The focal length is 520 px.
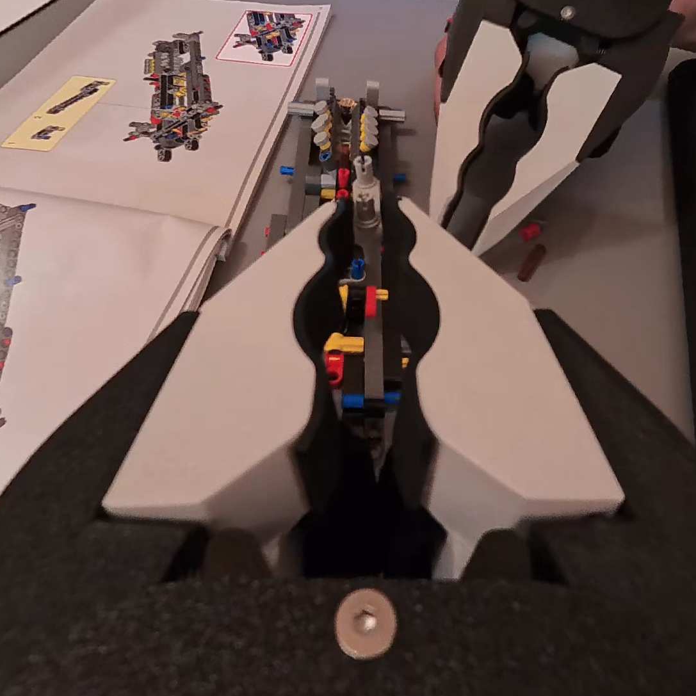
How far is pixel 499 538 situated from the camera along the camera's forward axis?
0.209 ft

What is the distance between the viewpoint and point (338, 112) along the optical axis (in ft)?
0.906

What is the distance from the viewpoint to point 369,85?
0.300 metres

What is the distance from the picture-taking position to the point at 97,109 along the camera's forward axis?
31.8 centimetres

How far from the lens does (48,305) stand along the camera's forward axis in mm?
233

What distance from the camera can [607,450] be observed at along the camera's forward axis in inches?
2.85

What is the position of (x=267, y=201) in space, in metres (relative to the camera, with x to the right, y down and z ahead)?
(-0.043, -0.086, 0.281)

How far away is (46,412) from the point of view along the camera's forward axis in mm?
215

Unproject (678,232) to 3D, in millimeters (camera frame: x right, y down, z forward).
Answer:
(181, -65, 263)

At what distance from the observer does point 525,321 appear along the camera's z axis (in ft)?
0.303

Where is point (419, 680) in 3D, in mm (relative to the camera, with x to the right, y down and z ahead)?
(7, 28, 51)

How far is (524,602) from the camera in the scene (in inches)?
2.18
